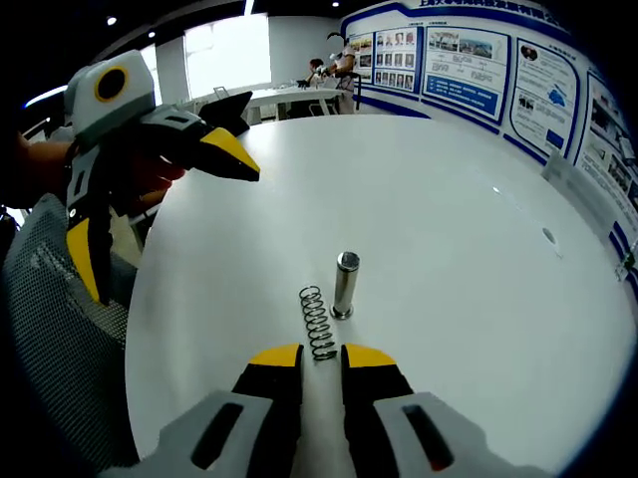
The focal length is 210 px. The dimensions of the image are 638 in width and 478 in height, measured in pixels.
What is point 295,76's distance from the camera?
3332 mm

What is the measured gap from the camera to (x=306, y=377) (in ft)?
0.367

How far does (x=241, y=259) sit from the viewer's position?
0.179 m

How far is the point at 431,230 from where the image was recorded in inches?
8.05

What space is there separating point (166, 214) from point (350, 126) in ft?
1.555

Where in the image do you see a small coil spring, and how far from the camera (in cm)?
[317,321], 13.9 cm

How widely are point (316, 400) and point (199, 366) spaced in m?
0.083

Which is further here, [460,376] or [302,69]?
[302,69]

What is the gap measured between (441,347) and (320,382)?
0.087 metres

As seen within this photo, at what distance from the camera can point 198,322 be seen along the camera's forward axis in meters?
0.135

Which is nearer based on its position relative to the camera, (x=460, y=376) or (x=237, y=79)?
(x=460, y=376)

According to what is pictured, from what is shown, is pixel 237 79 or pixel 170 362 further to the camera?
pixel 237 79

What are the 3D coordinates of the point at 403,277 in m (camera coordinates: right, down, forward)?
(0.067, 0.026, 0.164)

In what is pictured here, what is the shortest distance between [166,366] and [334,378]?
124mm

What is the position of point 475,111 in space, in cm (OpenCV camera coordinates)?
(159.4, -141.6, 142.0)

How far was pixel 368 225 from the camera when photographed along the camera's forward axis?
0.210 meters

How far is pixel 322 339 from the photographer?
130mm

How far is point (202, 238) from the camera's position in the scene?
0.656ft
